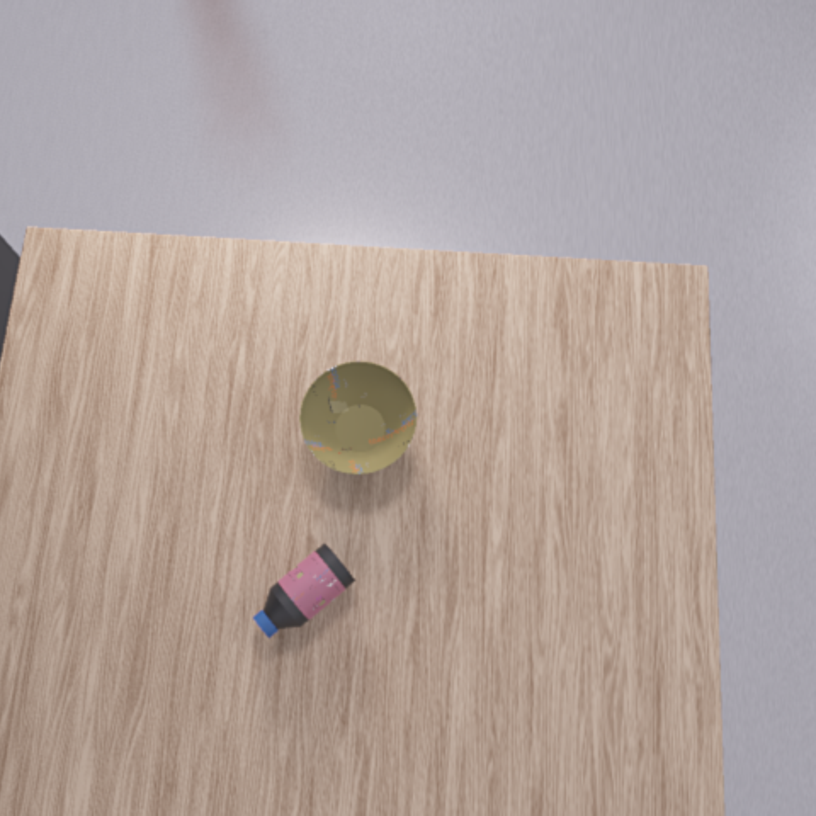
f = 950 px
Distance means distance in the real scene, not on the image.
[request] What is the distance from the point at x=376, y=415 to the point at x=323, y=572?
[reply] 0.208 m
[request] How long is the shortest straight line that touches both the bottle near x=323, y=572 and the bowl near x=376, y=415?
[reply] 0.082 m
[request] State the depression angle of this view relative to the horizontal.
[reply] 74 degrees
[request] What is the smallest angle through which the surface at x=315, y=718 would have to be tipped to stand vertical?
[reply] 90 degrees
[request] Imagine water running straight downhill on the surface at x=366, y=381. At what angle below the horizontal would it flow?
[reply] 53 degrees
